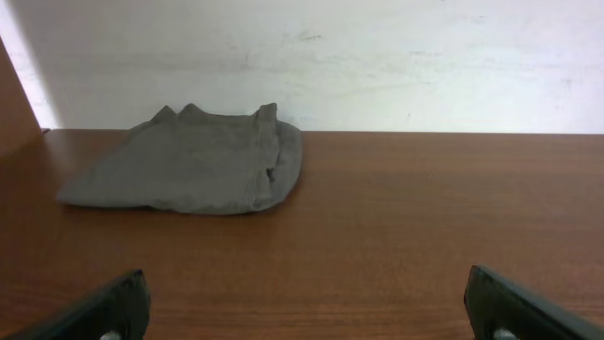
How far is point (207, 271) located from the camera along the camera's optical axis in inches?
12.83

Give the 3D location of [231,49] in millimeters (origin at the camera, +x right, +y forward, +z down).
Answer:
(-122, 568, -208)

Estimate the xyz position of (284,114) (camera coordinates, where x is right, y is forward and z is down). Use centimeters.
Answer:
(-3.2, 62.1, -10.5)

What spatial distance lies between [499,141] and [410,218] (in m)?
0.31

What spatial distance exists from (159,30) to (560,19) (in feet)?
2.17

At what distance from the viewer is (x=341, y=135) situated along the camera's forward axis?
23.95 inches

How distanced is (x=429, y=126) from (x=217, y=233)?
442 millimetres

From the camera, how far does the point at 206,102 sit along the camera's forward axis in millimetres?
618

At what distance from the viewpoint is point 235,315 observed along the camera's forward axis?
0.28 meters

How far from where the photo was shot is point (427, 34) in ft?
1.75

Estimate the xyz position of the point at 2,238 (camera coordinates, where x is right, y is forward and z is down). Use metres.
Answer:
(-0.337, 0.374, 0.077)

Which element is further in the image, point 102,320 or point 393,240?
point 393,240

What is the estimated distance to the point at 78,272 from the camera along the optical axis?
32.8 centimetres

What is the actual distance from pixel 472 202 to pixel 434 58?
0.27 m

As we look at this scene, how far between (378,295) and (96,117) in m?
0.63

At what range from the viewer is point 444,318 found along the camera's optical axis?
0.903 feet

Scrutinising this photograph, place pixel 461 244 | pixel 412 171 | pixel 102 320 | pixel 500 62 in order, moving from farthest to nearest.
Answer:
pixel 500 62
pixel 412 171
pixel 461 244
pixel 102 320

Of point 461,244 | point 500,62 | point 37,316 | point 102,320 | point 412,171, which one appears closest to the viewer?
point 102,320

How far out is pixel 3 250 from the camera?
358mm

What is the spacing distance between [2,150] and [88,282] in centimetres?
40.8

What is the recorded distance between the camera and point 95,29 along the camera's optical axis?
56.7 cm

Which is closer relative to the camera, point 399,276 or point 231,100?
point 399,276

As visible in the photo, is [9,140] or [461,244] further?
[9,140]
